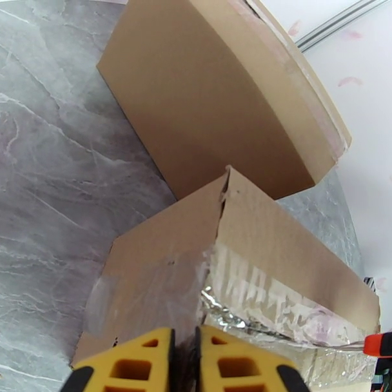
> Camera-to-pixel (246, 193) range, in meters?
0.13
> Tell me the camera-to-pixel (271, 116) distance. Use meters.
0.18
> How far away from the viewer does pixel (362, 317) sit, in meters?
0.18
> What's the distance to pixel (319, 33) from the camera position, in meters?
0.61
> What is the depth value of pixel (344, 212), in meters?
0.61
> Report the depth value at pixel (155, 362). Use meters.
0.06
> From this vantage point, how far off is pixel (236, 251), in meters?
0.11
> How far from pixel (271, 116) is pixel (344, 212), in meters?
0.55
